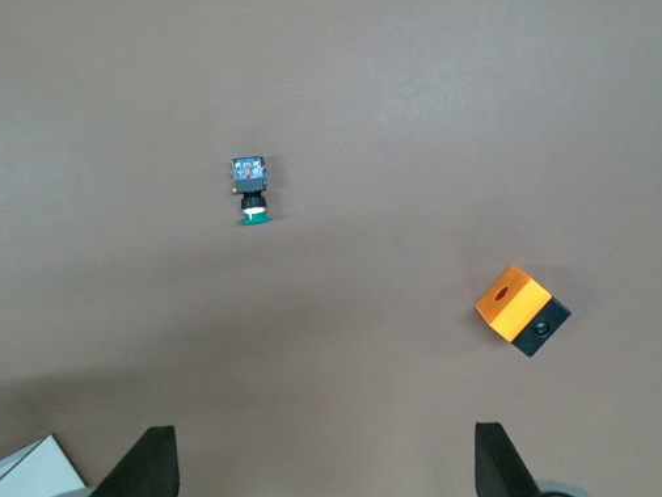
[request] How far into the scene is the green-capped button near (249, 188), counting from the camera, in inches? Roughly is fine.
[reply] Close to 24 in.
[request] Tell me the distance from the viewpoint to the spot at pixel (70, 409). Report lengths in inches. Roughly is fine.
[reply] About 27 in from the camera.
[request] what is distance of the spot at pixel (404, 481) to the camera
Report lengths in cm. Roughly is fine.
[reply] Looks like 70 cm.
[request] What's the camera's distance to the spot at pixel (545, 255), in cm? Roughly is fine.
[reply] Approximately 62 cm.
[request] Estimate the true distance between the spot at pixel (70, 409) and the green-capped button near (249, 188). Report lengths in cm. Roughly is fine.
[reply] The distance is about 40 cm.
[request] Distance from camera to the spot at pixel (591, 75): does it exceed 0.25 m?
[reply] yes
